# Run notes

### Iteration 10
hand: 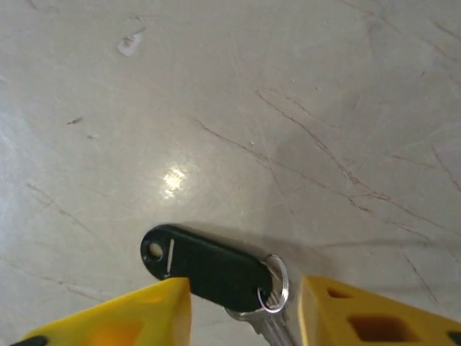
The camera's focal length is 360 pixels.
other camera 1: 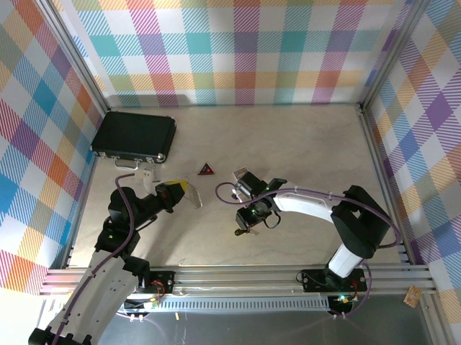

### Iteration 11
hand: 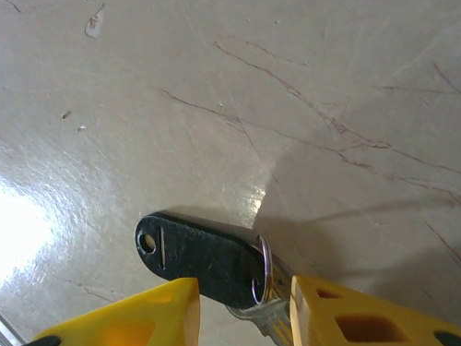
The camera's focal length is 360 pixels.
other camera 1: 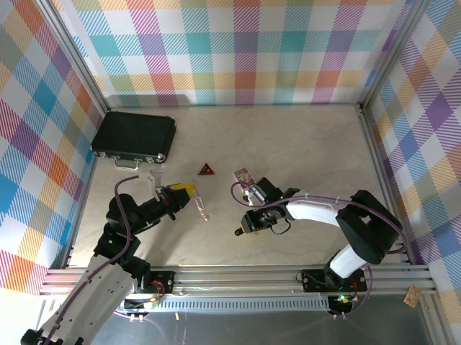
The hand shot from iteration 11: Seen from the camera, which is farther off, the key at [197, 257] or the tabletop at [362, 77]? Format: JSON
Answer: {"answer": "key"}
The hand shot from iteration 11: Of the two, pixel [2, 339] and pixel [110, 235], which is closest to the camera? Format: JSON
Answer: {"answer": "pixel [110, 235]"}
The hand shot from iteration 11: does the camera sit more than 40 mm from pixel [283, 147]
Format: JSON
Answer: {"answer": true}
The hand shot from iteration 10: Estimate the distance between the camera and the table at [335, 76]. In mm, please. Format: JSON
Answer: {"answer_mm": 99}
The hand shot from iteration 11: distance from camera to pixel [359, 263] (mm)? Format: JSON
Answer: {"answer_mm": 88}
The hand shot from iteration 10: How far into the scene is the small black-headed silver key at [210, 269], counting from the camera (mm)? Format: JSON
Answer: {"answer_mm": 125}
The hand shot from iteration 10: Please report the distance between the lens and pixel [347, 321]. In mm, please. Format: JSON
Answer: {"answer_mm": 69}
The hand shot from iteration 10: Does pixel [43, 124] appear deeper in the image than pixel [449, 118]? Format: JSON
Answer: {"answer": true}
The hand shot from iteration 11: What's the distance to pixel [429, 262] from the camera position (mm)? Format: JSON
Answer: {"answer_mm": 80}
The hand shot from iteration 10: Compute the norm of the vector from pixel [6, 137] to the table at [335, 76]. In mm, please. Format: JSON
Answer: {"answer_mm": 124}
